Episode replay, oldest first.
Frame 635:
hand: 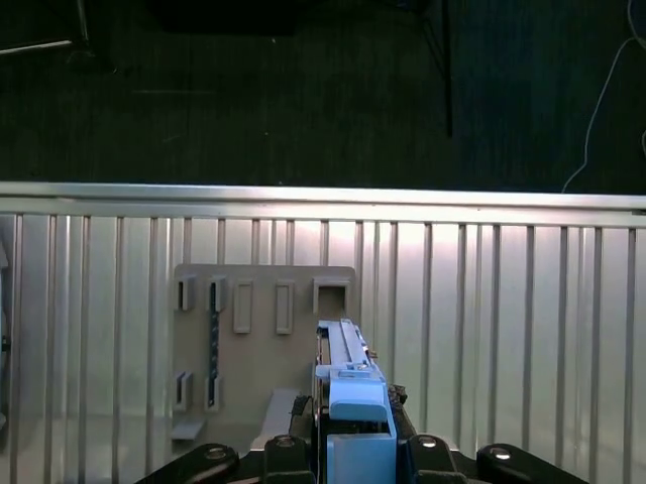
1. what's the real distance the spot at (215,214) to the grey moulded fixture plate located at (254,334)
14.4cm
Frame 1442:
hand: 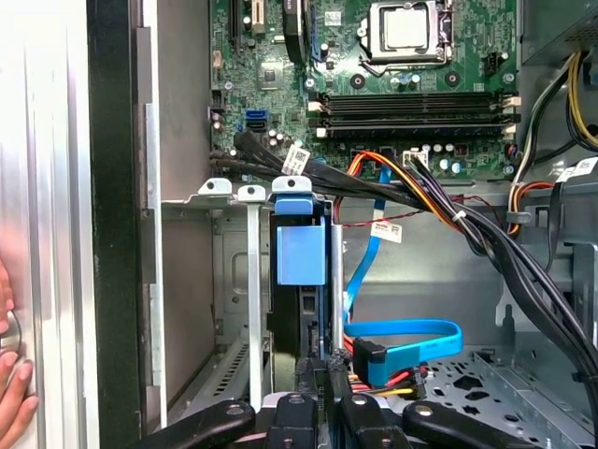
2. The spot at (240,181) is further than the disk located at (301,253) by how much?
14.6cm
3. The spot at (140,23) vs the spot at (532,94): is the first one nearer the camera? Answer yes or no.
yes
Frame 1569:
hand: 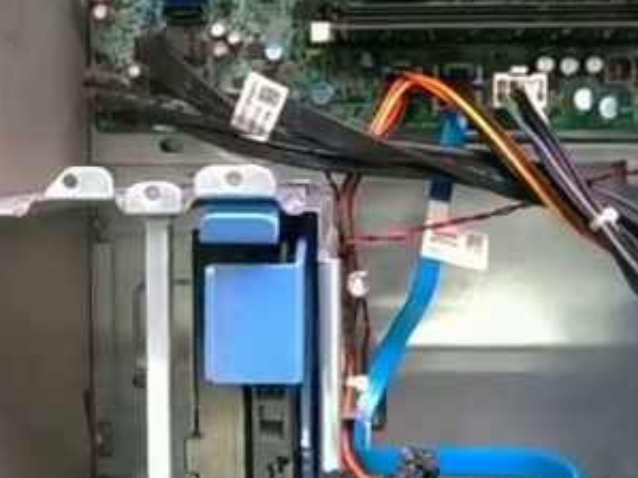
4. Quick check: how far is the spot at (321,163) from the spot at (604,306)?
14.6cm
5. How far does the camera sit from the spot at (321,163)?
26.3cm
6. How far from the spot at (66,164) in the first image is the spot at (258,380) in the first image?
118.5cm
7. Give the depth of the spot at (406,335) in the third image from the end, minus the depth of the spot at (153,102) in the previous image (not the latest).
30.8cm
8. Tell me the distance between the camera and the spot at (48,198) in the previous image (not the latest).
33.4cm
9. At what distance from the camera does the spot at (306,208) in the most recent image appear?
19.4cm
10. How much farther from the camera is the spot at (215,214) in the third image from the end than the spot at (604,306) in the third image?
11.9cm
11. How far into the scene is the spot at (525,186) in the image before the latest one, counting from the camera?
27.1cm
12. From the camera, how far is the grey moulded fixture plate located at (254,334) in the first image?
45.2cm
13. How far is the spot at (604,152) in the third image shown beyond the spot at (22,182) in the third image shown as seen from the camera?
6.4cm
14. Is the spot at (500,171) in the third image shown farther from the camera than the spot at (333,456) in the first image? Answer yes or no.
yes
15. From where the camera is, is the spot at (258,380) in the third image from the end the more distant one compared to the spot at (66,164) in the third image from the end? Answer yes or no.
no
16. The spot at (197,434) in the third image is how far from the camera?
19.4cm
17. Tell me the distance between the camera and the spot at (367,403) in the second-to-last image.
11.1cm
